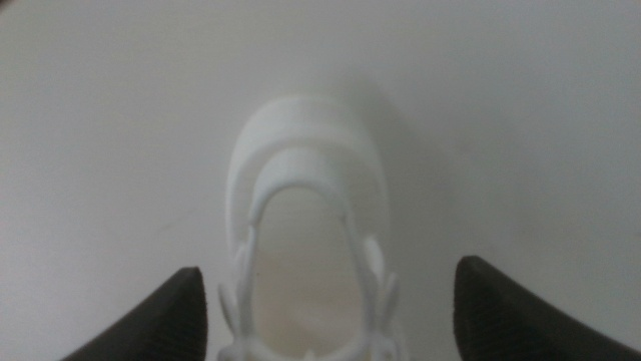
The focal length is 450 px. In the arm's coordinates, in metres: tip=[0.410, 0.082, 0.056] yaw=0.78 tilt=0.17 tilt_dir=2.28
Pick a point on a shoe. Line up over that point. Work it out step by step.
Shoe: at (304, 241)
Where the gripper would land: (333, 235)
Gap right in the image: about -0.011 m
Gap up in the image: about -0.002 m
Image right, in the arm's axes = (cos(yaw), sin(yaw)) = (cos(0.78), sin(0.78)) = (0.711, 0.703)
Image up, in the arm's axes = (-sin(yaw), cos(yaw)) = (-0.703, 0.711)
Move = gap right * image right + gap up * image up = -0.011 * (0.711, 0.703) + (-0.002) * (-0.703, 0.711) = (-0.006, -0.009) m
Target = tip + move = (0.410, 0.082) + (-0.006, -0.009) = (0.404, 0.073) m
Length of the move = sqrt((-0.006)^2 + (-0.009)^2) = 0.011 m
Lined up already (within 0.02 m)? 0.011 < 0.02, so yes
